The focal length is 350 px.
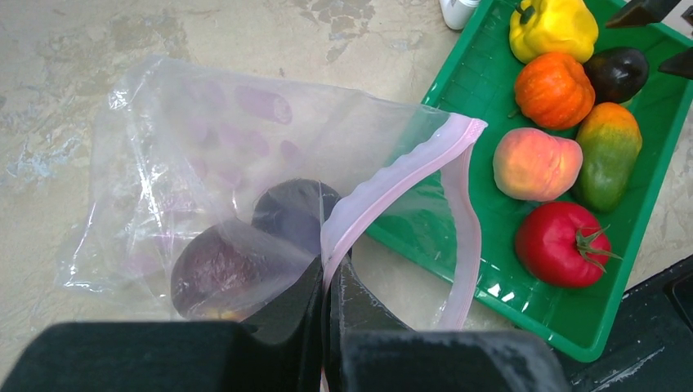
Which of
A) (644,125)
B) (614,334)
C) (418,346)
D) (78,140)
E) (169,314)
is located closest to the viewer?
(418,346)

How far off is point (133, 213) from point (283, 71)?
0.209 metres

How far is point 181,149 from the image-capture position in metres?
0.347

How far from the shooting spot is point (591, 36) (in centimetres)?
37.9

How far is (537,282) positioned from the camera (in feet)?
1.205

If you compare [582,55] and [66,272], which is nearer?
[66,272]

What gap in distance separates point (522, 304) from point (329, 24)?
1.219ft

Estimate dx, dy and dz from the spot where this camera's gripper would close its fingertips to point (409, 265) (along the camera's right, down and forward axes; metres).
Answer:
(0.066, 0.043, 0.210)

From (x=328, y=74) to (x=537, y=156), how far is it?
23.0cm

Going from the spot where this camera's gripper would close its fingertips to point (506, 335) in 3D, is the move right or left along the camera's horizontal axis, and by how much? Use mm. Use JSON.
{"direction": "right", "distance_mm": 22}

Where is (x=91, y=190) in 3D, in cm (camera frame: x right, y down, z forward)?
(-24.9, -0.8, 33.2)

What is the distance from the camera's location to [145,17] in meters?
0.376

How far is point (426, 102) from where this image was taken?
33.1cm

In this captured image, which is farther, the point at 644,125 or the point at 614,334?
the point at 644,125

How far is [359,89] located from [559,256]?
0.260 meters

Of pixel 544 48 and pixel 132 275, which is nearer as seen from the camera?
pixel 132 275

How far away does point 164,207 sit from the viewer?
1.085 feet

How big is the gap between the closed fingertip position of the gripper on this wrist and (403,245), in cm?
16.0

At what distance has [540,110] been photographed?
14.12 inches

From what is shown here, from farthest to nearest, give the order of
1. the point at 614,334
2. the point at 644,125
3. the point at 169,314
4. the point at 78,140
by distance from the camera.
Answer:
the point at 644,125, the point at 614,334, the point at 78,140, the point at 169,314

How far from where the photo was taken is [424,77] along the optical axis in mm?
403

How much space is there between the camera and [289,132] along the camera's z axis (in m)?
0.369

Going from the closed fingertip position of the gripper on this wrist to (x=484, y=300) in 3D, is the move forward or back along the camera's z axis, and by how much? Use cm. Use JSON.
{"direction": "forward", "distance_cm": 15.9}

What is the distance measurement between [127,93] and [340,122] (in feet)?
0.717

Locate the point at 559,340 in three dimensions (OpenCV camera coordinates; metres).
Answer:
(0.184, 0.125, 0.309)

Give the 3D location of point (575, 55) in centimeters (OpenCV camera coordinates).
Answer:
(24.3, -15.6, 37.7)

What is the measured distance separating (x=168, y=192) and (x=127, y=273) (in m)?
0.082
